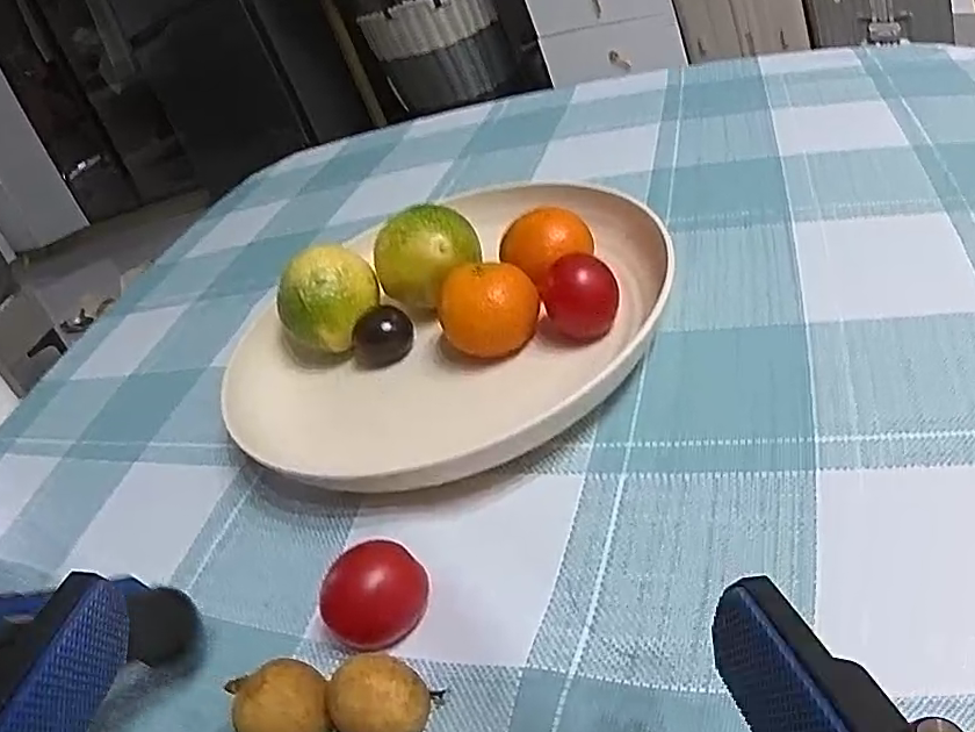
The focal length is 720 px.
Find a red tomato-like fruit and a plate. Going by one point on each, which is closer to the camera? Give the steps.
Red tomato-like fruit: pixel (376, 589), depth ~ 18.9 cm
Plate: pixel (441, 416), depth ~ 26.9 cm
Compare the depths: 18.9 < 26.9
Closer to the camera: red tomato-like fruit
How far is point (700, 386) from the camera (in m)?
0.232
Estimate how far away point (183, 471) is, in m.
0.314
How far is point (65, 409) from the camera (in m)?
0.425
